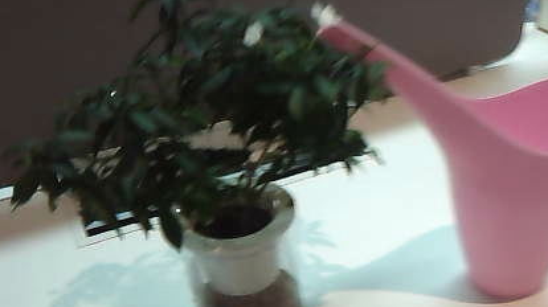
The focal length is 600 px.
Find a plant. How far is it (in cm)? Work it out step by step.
Pixel: (248, 78)
Opposite edges: (168, 240), (226, 8)
Apparent span = √((226 − 168)² + (240 − 8)²) = 239 px
Real span ≈ 16.1 cm
Distance from the camera = focal length × real span ÷ apparent span = 600 × 16.1 ÷ 239 = 40.4 cm
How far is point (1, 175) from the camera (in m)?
0.756
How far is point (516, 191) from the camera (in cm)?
51.3
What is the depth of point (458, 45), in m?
1.036
